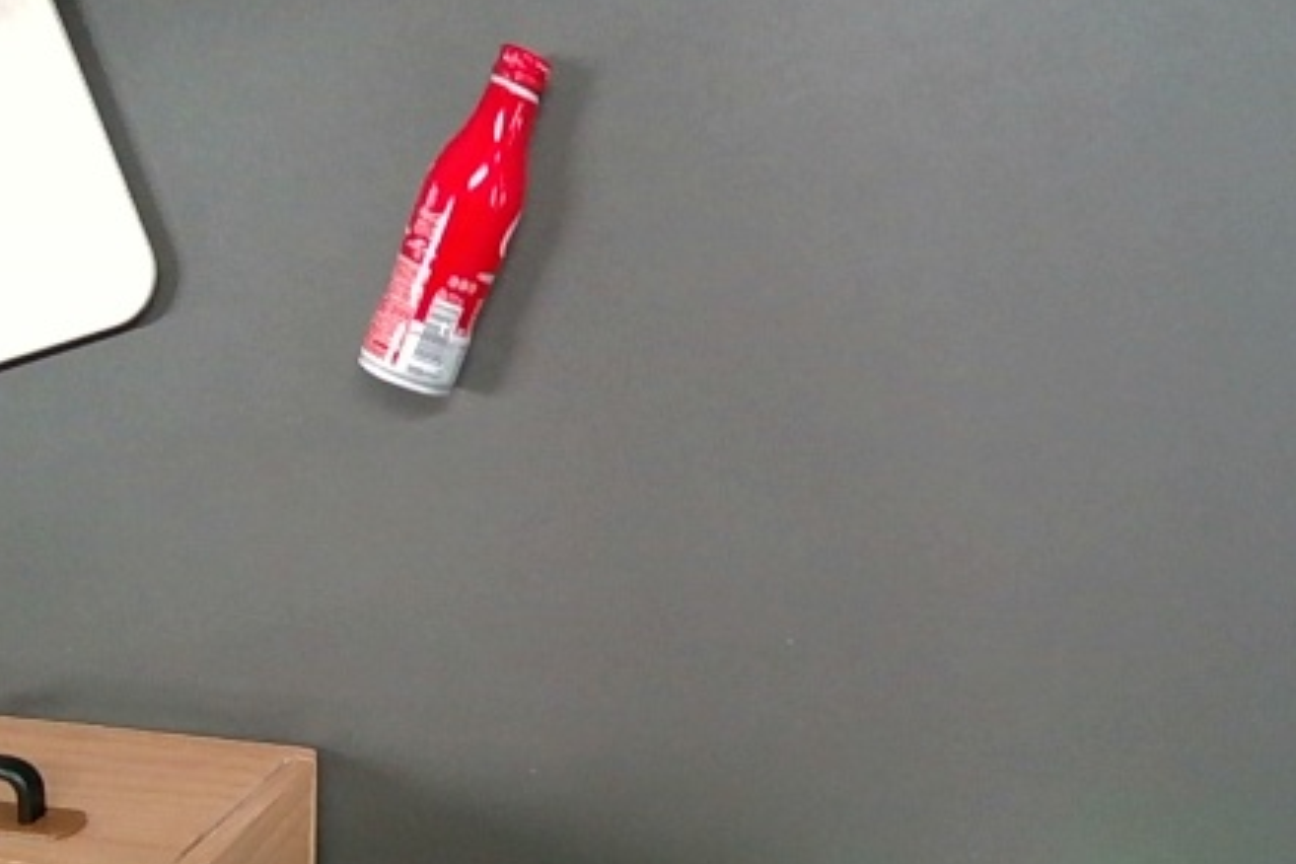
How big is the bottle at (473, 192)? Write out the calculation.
Real size ≈ 18.5 cm
Opposite edges: (400, 383), (528, 52)
Size in the image = √((528 - 400)² + (383 - 52)²) = 355 px
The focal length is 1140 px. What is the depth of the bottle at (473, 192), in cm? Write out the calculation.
Depth = focal length · real size / size in the image = 1140 · 18.5 / 355 = 59.4 cm
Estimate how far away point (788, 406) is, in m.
0.655
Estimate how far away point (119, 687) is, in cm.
68.8
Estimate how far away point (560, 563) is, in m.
0.673
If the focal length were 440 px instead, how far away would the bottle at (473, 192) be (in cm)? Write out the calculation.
Depth = focal length · real size / size in the image = 440 · 18.5 / 355 = 22.9 cm
